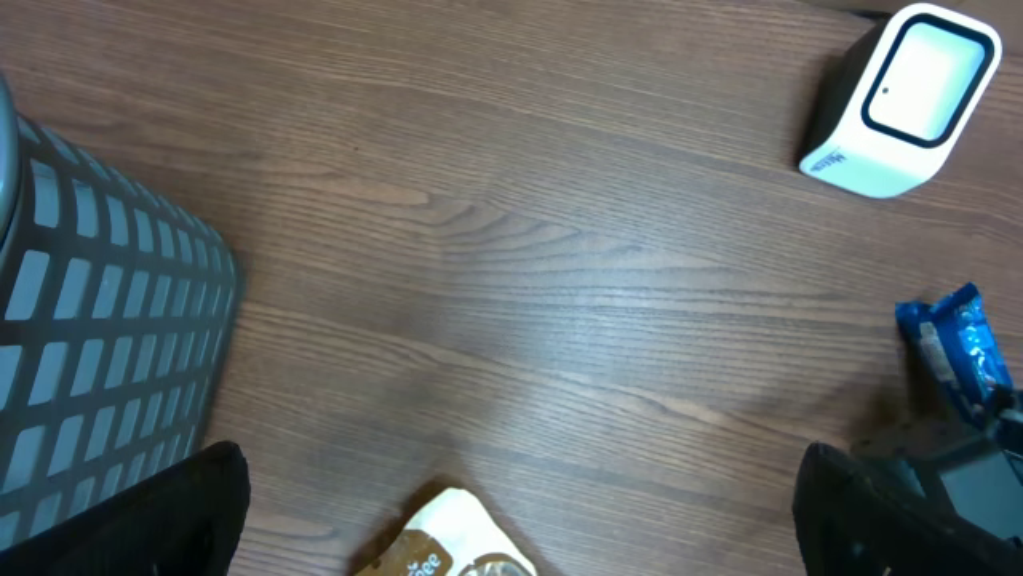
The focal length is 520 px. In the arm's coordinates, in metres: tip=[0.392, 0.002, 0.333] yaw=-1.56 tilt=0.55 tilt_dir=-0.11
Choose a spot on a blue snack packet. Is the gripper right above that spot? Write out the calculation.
Blue snack packet: pixel (947, 328)
Spot straight below the gripper: (483, 365)
Gap right in the picture ~ 0.346 m
Gap up in the picture ~ 0.033 m
Picture right, in the arm's axes = (cos(yaw), sin(yaw)) = (cos(-1.56), sin(-1.56)) = (0.011, -1.000)
Picture up, in the arm's axes = (-sin(yaw), cos(yaw)) = (1.000, 0.011)
Move = gap right * picture right + gap up * picture up = 0.346 * (0.011, -1.000) + 0.033 * (1.000, 0.011) = (0.037, -0.346) m
Goal = tip + move = (0.392, 0.002) + (0.037, -0.346) = (0.429, -0.344) m
Length of the move = sqrt(0.037**2 + (-0.346)**2) = 0.348 m
Lined up (within 0.02 m)? 0.348 >= 0.02, so no
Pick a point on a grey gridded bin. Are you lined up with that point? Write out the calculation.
Grey gridded bin: pixel (119, 271)
Spot straight below the gripper: (483, 365)
Gap right in the picture ~ -0.175 m
Gap up in the picture ~ 0.053 m
Picture right, in the arm's axes = (cos(yaw), sin(yaw)) = (cos(-1.56), sin(-1.56)) = (0.011, -1.000)
Picture up, in the arm's axes = (-sin(yaw), cos(yaw)) = (1.000, 0.011)
Move = gap right * picture right + gap up * picture up = -0.175 * (0.011, -1.000) + 0.053 * (1.000, 0.011) = (0.051, 0.176) m
Goal = tip + move = (0.392, 0.002) + (0.051, 0.176) = (0.443, 0.178) m
Length of the move = sqrt(0.051**2 + 0.176**2) = 0.183 m
Lined up (within 0.02 m)? 0.183 >= 0.02, so no
